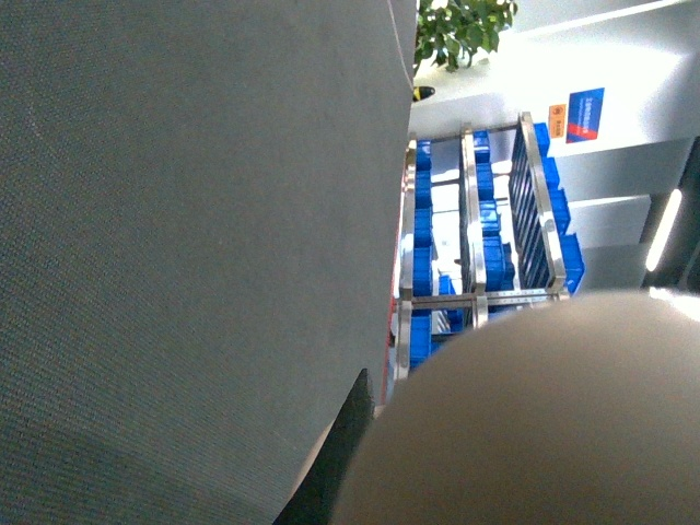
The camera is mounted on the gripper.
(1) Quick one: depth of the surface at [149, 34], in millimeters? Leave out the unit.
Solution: 259
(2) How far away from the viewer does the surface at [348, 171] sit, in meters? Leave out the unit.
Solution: 0.642
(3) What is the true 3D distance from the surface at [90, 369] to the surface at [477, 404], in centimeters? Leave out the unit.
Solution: 20.1
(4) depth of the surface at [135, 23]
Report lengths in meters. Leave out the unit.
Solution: 0.247
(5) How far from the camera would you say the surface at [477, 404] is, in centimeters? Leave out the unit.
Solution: 6.6
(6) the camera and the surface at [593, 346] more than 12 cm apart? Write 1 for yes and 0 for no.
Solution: 0
